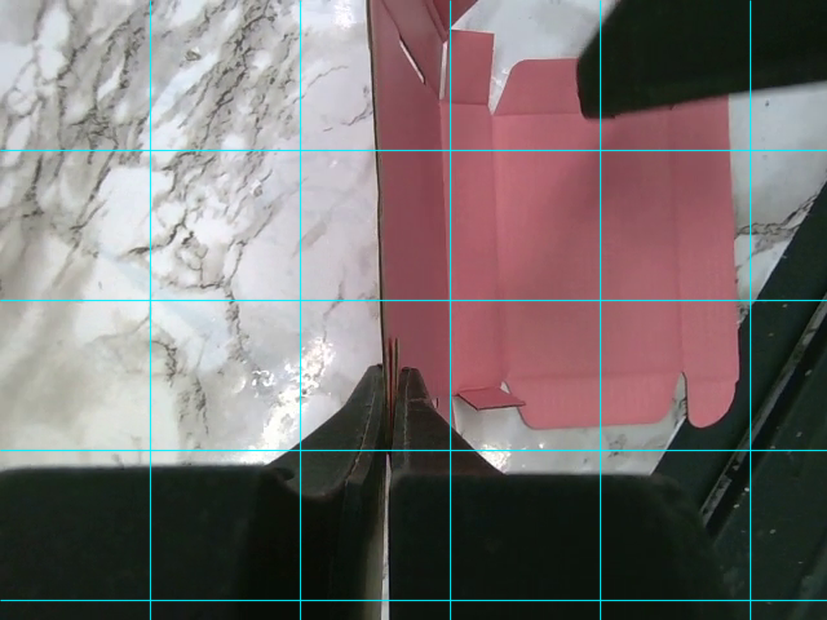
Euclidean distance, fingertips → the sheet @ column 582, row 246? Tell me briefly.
Roughly 0.117 meters.
